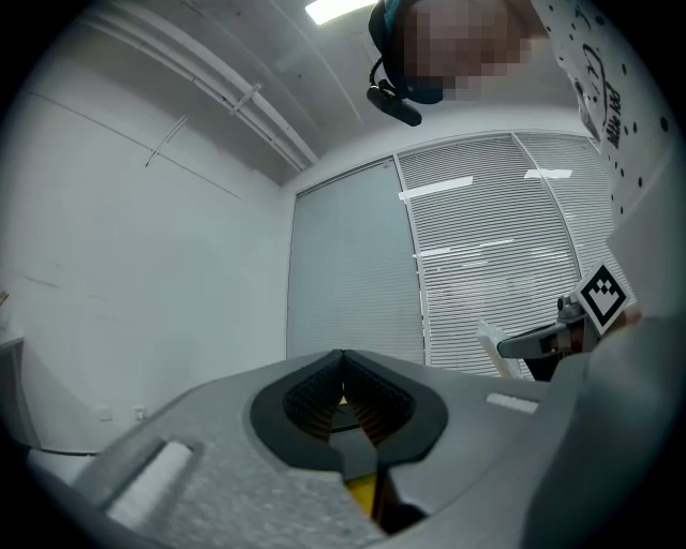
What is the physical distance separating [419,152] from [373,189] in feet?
1.768

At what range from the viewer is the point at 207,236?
1061mm

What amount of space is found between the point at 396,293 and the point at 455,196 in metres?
0.804

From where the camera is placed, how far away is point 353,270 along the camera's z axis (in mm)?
1182

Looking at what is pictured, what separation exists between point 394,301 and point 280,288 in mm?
1018

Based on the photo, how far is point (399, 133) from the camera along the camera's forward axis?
49.54 inches

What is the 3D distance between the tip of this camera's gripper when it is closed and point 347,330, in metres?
1.041

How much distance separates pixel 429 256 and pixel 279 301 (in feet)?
4.180

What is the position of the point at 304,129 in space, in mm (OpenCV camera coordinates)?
(-531, -2052, 1815)

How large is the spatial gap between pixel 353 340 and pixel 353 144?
1945 mm

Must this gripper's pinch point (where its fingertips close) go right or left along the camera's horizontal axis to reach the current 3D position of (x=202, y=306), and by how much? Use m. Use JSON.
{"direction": "left", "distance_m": 1.036}

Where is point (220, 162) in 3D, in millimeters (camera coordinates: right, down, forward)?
(-1198, -1093, 1176)

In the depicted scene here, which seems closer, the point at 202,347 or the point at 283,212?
the point at 202,347

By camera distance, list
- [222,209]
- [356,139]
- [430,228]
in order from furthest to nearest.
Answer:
1. [356,139]
2. [222,209]
3. [430,228]

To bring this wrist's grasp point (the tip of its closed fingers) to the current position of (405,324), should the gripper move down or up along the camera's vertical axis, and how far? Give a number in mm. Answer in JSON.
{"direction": "down", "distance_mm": 259}

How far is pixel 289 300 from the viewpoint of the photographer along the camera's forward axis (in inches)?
55.09

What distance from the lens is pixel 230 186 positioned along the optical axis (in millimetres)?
1281

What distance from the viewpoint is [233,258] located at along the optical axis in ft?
4.030

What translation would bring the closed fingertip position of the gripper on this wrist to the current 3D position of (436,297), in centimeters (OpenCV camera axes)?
(55.6, 9.1, 77.3)

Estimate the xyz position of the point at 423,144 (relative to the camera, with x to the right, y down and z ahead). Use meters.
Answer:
(0.703, -1.119, 1.089)

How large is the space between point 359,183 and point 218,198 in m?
1.284

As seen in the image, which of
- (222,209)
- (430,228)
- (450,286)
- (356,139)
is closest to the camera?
(450,286)

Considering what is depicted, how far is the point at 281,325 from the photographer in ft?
4.431

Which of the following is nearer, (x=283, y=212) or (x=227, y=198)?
(x=227, y=198)

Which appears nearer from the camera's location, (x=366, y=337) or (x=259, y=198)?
(x=366, y=337)

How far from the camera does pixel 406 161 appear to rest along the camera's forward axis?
1169mm

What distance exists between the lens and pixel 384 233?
3.720ft
